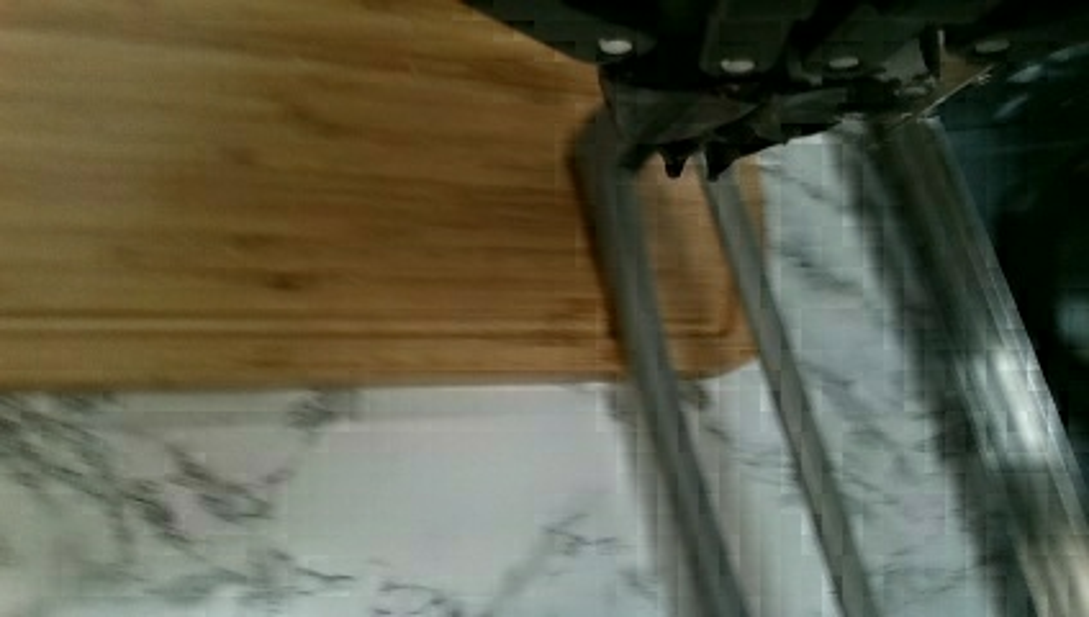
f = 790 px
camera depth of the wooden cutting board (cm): 28.6
